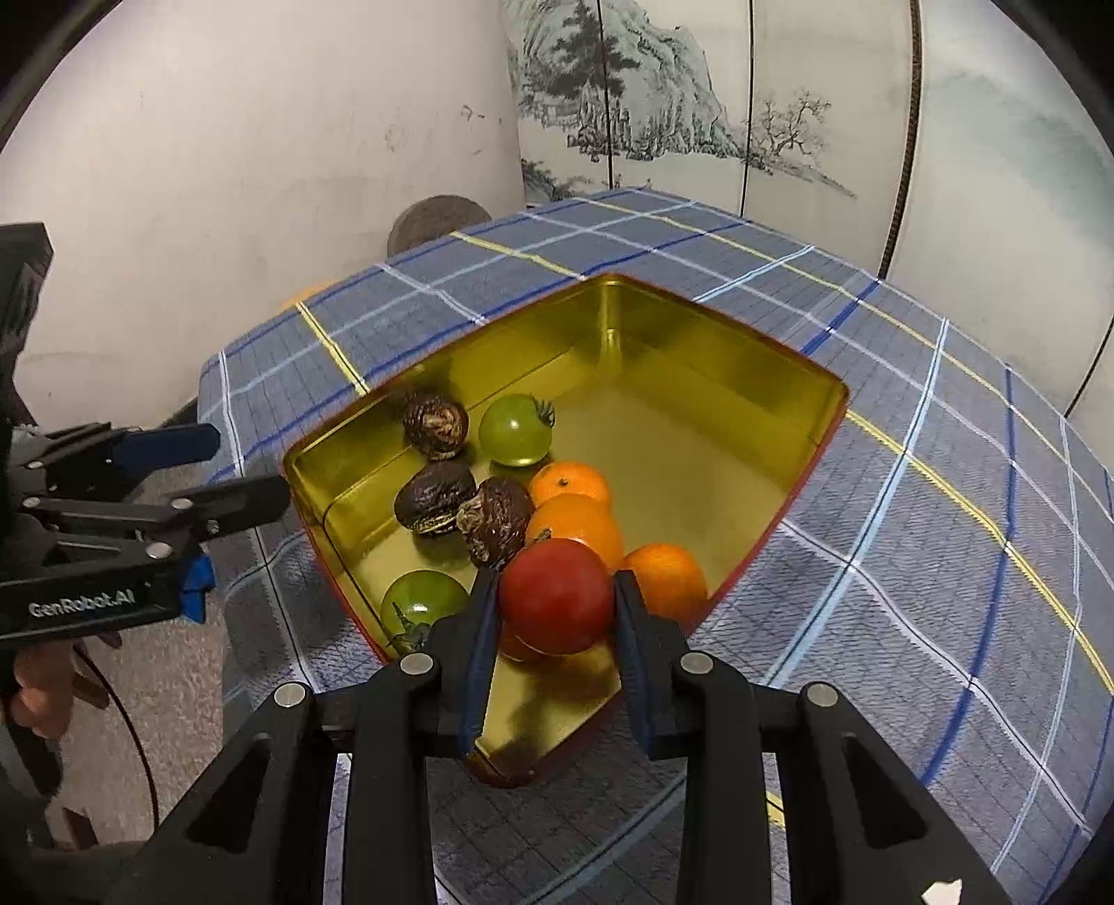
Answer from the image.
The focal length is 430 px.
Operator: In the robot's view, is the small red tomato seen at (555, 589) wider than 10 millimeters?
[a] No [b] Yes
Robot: [b] Yes
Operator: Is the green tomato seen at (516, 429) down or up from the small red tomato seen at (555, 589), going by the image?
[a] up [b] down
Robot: [a] up
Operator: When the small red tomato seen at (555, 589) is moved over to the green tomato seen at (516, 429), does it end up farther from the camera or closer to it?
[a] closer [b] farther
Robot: [b] farther
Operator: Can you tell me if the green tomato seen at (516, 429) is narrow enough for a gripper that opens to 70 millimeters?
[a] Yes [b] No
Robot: [a] Yes
